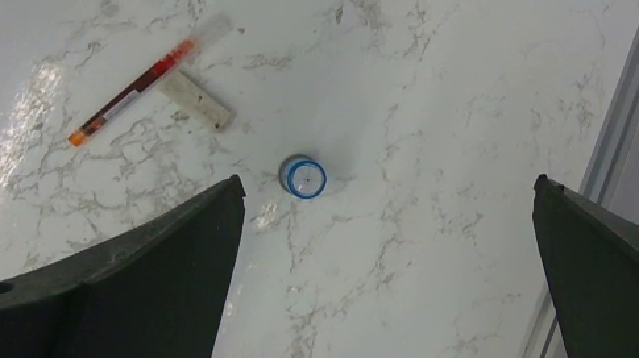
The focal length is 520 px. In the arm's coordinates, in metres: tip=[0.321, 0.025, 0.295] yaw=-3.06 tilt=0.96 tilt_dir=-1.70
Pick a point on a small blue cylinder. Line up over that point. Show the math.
Small blue cylinder: pixel (305, 177)
Spot straight below the gripper: (298, 171)
Offset right in the picture ≈ 0.005 m
Offset up in the picture ≈ -0.004 m
Picture right, in the arm's axes = (cos(yaw), sin(yaw)) = (cos(-3.06), sin(-3.06)) = (-0.997, -0.082)
Picture up, in the arm's axes = (-sin(yaw), cos(yaw)) = (0.082, -0.997)
Move = offset right × picture right + offset up × picture up = 0.005 × (-0.997, -0.082) + (-0.004) × (0.082, -0.997) = (-0.005, 0.004) m
Target = tip + move = (0.321, 0.025) + (-0.005, 0.004) = (0.316, 0.029) m
Distance to move = √((-0.005)² + 0.004²) = 0.006 m
Lined up already (within 0.02 m)? 0.006 < 0.02, so yes
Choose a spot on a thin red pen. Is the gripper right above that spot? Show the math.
Thin red pen: pixel (132, 94)
Spot straight below the gripper: (298, 171)
Offset right in the picture ≈ -0.117 m
Offset up in the picture ≈ 0.058 m
Picture right, in the arm's axes = (cos(yaw), sin(yaw)) = (cos(-3.06), sin(-3.06)) = (-0.997, -0.082)
Picture up, in the arm's axes = (-sin(yaw), cos(yaw)) = (0.082, -0.997)
Move = offset right × picture right + offset up × picture up = -0.117 × (-0.997, -0.082) + 0.058 × (0.082, -0.997) = (0.121, -0.048) m
Target = tip + move = (0.321, 0.025) + (0.121, -0.048) = (0.442, -0.023) m
Distance to move = √(0.121² + (-0.048)²) = 0.130 m
Lined up (within 0.02 m)? 0.130 ≥ 0.02, so no
